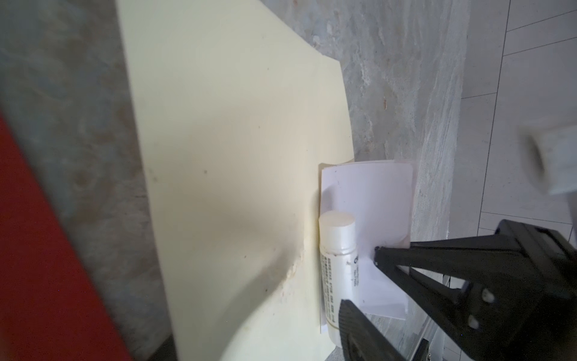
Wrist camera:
Query: How far do I need to slide sideways to line up with the white glue stick at (x=339, y=256) in inches?
Result: right by 1.6 inches
Query: In gripper-forward terms, how far away is the white glue stick at (x=339, y=256) from the tips in inches?
Result: 1.4 inches
